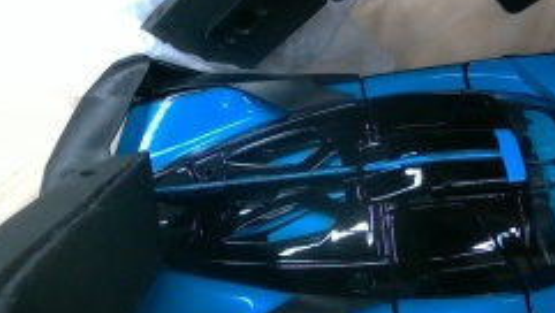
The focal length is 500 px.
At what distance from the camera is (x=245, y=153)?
0.097m

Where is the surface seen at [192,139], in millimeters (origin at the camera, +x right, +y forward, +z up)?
(-16, 101, 3)

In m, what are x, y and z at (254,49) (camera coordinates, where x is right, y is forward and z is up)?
(-0.005, 0.115, 0.024)

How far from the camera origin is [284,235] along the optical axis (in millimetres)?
87

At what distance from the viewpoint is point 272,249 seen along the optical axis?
0.087m

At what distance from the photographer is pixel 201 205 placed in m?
0.093

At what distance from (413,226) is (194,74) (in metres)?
0.062

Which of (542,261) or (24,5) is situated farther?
(24,5)

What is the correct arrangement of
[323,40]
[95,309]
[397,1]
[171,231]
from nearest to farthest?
[95,309] → [171,231] → [323,40] → [397,1]

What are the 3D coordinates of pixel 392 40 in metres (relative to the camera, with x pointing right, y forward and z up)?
(0.036, 0.151, 0.036)

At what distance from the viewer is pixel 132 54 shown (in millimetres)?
125

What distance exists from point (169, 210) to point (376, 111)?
0.154 ft

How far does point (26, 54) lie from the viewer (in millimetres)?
166

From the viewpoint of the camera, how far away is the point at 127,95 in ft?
0.341

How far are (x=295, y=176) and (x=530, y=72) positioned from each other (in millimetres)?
62

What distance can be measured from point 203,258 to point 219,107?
36mm

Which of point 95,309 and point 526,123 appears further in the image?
point 526,123

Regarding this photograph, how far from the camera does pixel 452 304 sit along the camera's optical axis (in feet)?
0.286

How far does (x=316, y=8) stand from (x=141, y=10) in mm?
46

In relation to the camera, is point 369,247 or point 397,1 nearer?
point 369,247

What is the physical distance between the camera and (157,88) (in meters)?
0.113

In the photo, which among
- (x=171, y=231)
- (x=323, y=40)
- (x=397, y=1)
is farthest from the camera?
(x=397, y=1)

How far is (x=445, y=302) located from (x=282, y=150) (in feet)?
0.134
